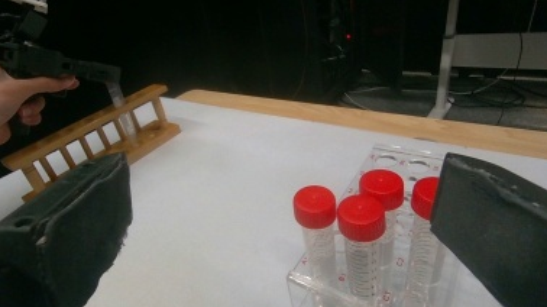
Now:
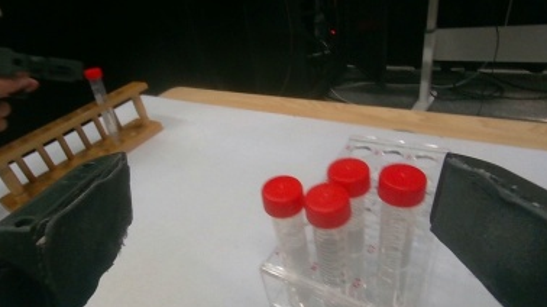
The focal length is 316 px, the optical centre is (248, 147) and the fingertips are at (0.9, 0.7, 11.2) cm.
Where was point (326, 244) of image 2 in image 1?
[357, 256]
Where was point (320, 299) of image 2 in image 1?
out of view
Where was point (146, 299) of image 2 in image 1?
[167, 302]
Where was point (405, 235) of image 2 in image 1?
[437, 249]
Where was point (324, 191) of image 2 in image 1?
[358, 203]
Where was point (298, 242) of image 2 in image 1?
[327, 252]
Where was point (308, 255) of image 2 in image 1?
[336, 265]
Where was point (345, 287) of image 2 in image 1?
[374, 300]
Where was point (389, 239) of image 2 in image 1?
[419, 252]
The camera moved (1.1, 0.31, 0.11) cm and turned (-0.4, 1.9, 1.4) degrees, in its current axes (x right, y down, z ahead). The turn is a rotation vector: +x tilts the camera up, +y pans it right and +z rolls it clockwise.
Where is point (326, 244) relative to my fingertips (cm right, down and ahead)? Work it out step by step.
In image 1: (357, 256)
Lens distortion: small
Without the rotation = (357, 256) rotated by (0.4, -1.9, -1.4) degrees = (348, 250)
Parallax in x = 348 - 326 = 22 px
Pixels from centre = 348 - 248 = 100 px
Depth = (focal length * move right - pixels from centre * move ahead) / parallax = (316 * 1.1 - 100 * 0.11) / 22 = (347.6 - 11) / 22 = 336.6 / 22 = 15.3 cm
Right of the camera = (x - centre x) * depth / focal length = (326 - 248) * 15.3 / 316 = 3.8 cm
Down from the camera = (y - centre y) * depth / focal length = (244 - 147) * 15.3 / 316 = 4.7 cm
Offset = (right, down, depth) - fingertips = (3.8, 4.7, 15.3) - (0.9, 0.7, 11.2) = (2.9, 4.0, 4.1) cm
If I closed now, would that point be between the fingertips? no
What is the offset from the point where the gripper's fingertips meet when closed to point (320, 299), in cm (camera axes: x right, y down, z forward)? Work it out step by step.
In image 1: out of view, so can't triangulate
Depth by eye: about 16.4 cm
Right of the camera = (x - centre x) * depth / focal length = (320 - 248) * 16.4 / 316 = 3.7 cm
Down from the camera = (y - centre y) * depth / focal length = (299 - 147) * 16.4 / 316 = 7.9 cm
Offset = (right, down, depth) - fingertips = (3.7, 7.9, 16.4) - (0.9, 0.7, 11.2) = (2.8, 7.2, 5.2) cm
If I closed now, would that point be between the fingertips? no
